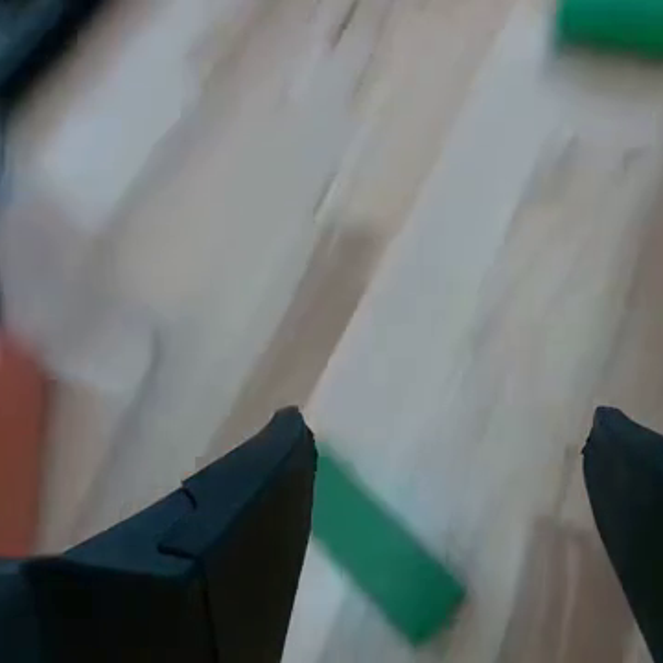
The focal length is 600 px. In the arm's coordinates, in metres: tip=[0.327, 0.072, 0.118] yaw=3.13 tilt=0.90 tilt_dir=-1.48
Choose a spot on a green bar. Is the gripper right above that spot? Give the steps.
Green bar: at (383, 553)
Where the gripper would land: (466, 555)
Error right in the picture ≈ -0.025 m
Error up in the picture ≈ -0.001 m
Picture right, in the arm's axes = (cos(yaw), sin(yaw)) = (cos(3.13), sin(3.13)) = (-1.000, 0.012)
Picture up, in the arm's axes = (-sin(yaw), cos(yaw)) = (-0.012, -1.000)
Move = error right × picture right + error up × picture up = -0.025 × (-1.000, 0.012) + (-0.001) × (-0.012, -1.000) = (0.025, 0.001) m
Goal = tip + move = (0.327, 0.072) + (0.025, 0.001) = (0.352, 0.073) m
Distance to move = √(0.025² + 0.001²) = 0.025 m
Lined up (within 0.02 m)? 0.025 ≥ 0.02, so no
